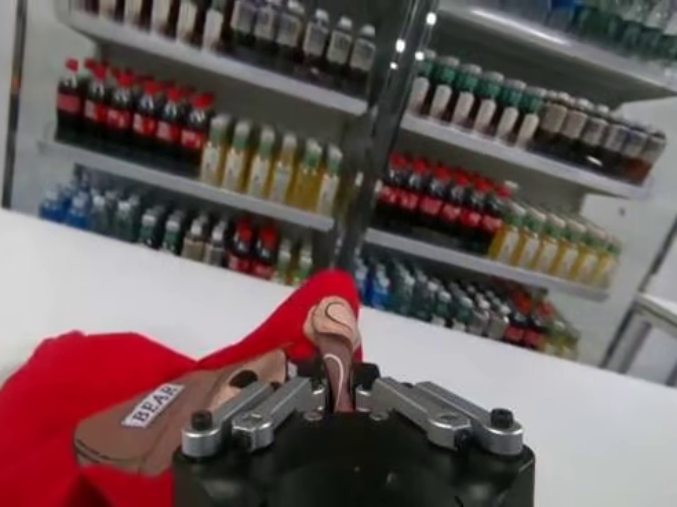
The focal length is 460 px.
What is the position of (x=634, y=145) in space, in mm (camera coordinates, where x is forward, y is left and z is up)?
(1498, -935, 341)

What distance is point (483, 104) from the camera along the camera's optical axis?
55.38 inches

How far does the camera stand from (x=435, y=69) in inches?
53.94

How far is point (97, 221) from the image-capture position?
132.5 centimetres

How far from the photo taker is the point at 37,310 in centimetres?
38.6

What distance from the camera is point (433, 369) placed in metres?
0.519

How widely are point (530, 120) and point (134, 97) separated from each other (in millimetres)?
1184

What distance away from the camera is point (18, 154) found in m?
1.236

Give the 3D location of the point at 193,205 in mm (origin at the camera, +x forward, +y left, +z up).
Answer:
(1590, 517, 168)

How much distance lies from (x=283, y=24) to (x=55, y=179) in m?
0.882

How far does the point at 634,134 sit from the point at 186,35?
1.392m

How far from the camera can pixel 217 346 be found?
42.5cm

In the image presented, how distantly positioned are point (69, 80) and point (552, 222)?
153.6 centimetres

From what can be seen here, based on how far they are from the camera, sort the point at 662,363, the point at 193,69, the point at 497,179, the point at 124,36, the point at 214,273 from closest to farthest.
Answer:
the point at 214,273, the point at 124,36, the point at 193,69, the point at 497,179, the point at 662,363

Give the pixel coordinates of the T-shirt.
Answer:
(33,412)

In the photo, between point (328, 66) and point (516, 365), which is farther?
point (328, 66)

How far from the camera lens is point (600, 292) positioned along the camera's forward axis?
158.3cm
